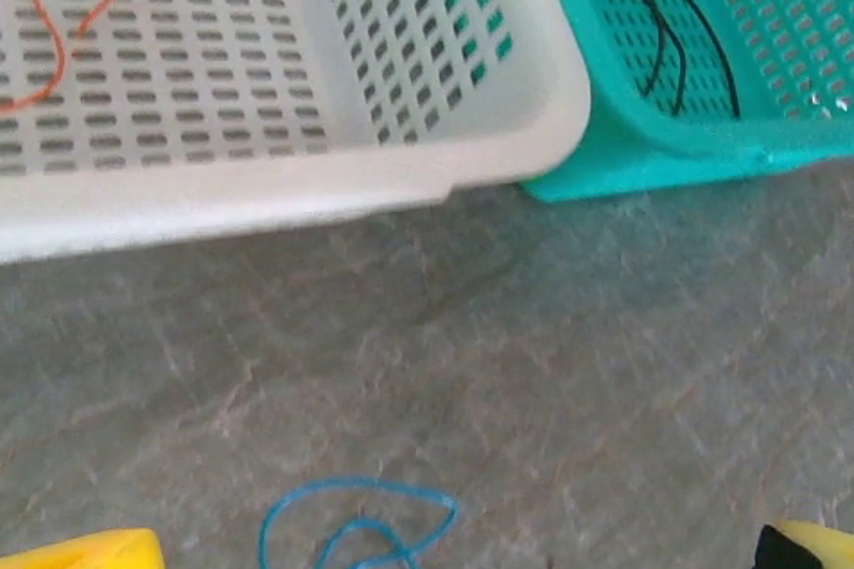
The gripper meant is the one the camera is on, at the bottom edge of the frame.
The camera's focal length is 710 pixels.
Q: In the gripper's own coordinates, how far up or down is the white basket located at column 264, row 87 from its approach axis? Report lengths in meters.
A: 0.025 meters up
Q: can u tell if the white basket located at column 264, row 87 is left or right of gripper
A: left
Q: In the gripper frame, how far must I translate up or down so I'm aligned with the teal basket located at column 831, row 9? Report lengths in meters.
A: 0.047 meters up
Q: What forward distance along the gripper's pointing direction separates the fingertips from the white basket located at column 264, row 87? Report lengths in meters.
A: 0.228 meters
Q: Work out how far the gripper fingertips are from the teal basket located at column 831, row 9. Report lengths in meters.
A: 0.419 meters
